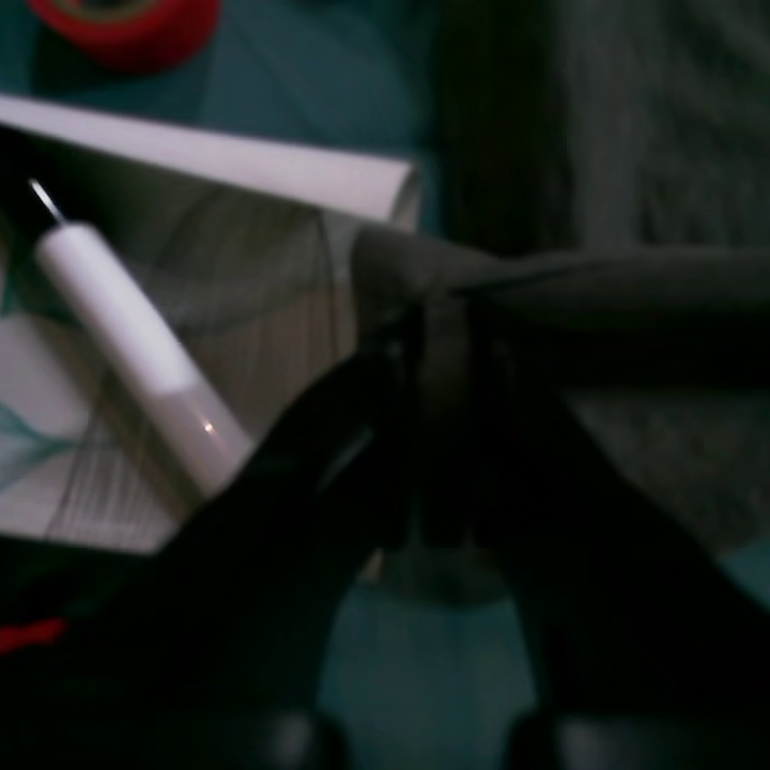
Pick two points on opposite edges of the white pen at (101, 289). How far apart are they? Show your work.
Real size ≈ 1.7 cm
Edge pixels: (72, 310), (127, 271)
Size in the image = √((127 - 72)² + (310 - 271)²) = 67 px
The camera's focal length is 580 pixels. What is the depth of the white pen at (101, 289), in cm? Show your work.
Distance from the camera = focal length × real size / size in the image = 580 × 1.7 / 67 = 14.7 cm
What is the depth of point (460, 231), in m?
0.16
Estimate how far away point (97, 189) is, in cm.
15.8
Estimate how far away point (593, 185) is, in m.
0.15
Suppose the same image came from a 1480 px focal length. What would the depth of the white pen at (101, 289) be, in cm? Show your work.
Distance from the camera = focal length × real size / size in the image = 1480 × 1.7 / 67 = 37.6 cm
